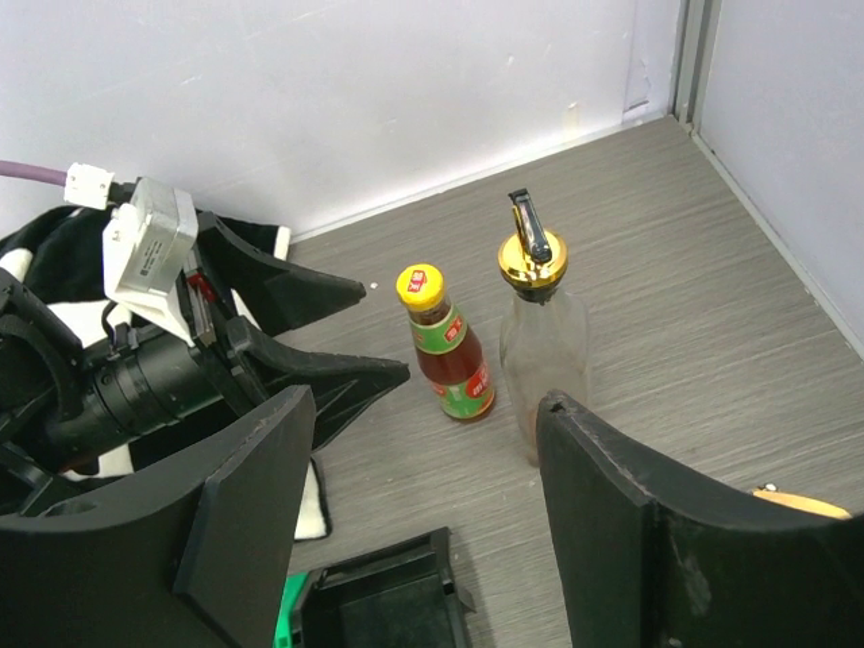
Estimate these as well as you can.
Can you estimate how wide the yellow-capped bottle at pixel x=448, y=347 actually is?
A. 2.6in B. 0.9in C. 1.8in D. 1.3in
C
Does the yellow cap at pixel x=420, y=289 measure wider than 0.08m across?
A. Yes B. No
B
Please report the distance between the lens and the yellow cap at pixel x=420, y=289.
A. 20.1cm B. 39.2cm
B
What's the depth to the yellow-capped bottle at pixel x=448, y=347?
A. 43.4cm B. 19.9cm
A
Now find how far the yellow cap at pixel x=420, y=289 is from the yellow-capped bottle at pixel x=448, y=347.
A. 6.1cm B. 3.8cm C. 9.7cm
A
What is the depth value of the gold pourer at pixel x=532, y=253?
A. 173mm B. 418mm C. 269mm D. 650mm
C
